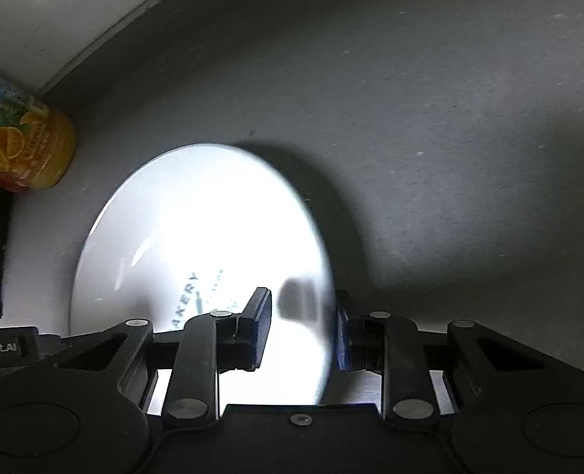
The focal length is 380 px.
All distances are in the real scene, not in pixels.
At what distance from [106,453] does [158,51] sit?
31.0cm

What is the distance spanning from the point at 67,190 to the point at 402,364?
0.332 meters

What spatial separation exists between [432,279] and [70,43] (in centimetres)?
33.8

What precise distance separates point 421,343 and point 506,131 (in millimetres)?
119

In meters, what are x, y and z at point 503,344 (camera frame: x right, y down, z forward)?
(0.049, 0.026, 0.077)

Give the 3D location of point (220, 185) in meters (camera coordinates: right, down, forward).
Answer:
(-0.033, -0.024, 0.173)

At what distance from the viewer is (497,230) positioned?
14.8 cm

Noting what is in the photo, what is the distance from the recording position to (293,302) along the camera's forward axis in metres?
0.152

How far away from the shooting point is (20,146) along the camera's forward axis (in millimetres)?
270

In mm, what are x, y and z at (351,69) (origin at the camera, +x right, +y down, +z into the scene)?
(33, -93, 197)

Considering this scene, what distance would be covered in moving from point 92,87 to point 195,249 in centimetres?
23.6

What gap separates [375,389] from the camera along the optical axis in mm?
157

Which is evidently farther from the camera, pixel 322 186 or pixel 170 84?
pixel 170 84

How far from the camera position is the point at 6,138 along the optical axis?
255 millimetres

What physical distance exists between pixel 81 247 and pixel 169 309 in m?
0.142

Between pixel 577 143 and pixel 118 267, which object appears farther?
pixel 118 267

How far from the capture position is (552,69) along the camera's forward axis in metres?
0.145

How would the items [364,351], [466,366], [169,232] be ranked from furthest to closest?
[169,232]
[364,351]
[466,366]

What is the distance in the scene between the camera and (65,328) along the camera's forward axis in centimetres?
26.8

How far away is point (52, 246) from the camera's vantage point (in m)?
0.300

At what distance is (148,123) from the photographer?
10.56 inches

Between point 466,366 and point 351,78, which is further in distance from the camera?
point 351,78

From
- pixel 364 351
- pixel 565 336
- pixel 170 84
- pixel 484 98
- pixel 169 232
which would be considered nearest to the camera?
pixel 364 351
